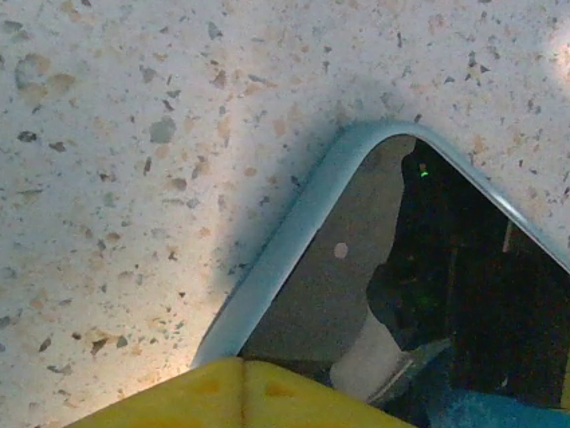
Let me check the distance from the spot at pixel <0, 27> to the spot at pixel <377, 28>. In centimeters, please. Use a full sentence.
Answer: Taking depth into account, the spot at pixel <0, 27> and the spot at pixel <377, 28> are 7.2 cm apart.
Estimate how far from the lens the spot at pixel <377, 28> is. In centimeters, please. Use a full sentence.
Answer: From the lens, the spot at pixel <377, 28> is about 10.9 cm away.
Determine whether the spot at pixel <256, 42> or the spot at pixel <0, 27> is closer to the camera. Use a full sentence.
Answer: Of the spot at pixel <256, 42> and the spot at pixel <0, 27>, the shallower in depth is the spot at pixel <0, 27>.
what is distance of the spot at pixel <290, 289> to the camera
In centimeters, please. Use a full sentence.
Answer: The camera sees the spot at pixel <290, 289> at a depth of 9.8 cm.
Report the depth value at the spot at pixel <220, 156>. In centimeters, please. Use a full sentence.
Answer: Relative to the camera, the spot at pixel <220, 156> sits at a depth of 9.7 cm.
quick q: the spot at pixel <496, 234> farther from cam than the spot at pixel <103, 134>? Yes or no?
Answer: Yes.
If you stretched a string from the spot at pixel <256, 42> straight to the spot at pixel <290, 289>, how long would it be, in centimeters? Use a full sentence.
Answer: The spot at pixel <256, 42> and the spot at pixel <290, 289> are 4.6 cm apart.
